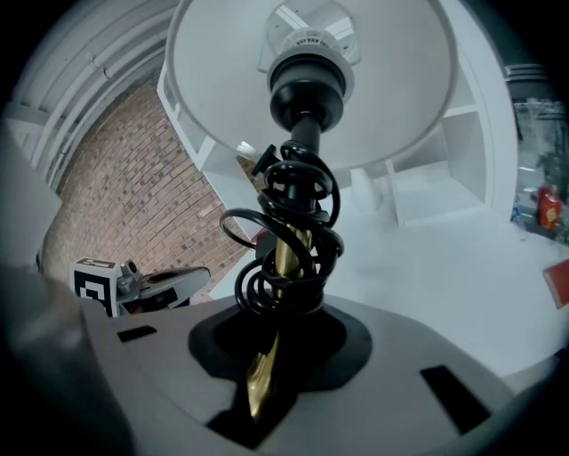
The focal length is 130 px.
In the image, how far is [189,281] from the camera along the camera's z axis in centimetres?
15.7

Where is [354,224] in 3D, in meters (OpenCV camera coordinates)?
(0.241, -0.002, 0.440)

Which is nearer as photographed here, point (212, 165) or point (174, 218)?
point (212, 165)

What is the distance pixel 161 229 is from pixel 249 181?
2.499 feet

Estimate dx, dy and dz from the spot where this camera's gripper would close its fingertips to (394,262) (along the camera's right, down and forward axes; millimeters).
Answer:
(250, 29, 140)

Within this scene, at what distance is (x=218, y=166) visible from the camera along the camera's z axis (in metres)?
0.67

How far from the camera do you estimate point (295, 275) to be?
7.1 cm

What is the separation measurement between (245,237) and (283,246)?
972 millimetres

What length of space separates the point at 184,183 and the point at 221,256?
0.60 m

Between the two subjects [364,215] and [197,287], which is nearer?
[197,287]

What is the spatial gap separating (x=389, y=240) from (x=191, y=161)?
1140 millimetres

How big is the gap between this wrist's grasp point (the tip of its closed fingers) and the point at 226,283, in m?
0.56

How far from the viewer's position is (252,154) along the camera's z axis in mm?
133

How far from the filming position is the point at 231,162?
2.412 feet

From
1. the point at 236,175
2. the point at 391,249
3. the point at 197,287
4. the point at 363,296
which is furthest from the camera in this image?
the point at 236,175

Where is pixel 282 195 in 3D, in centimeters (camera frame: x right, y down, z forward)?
(-0.2, -1.6, 7.2)

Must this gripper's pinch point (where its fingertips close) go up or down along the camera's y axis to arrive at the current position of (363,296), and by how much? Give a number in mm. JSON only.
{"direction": "down", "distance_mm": 90}

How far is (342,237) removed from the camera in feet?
1.38

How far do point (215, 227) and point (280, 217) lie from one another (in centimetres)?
98.8

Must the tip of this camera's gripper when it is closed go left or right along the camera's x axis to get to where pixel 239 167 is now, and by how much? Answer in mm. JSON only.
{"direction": "left", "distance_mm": 276}

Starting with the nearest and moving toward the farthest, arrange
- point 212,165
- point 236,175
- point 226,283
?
point 226,283
point 212,165
point 236,175

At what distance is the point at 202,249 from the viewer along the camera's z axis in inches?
36.24

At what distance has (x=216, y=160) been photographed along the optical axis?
0.61 metres

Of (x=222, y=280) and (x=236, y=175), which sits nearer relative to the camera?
(x=222, y=280)

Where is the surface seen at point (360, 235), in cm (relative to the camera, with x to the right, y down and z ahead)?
(23.1, 3.1, 38.1)

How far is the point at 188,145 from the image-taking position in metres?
0.53

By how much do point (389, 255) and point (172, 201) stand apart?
1.20 meters
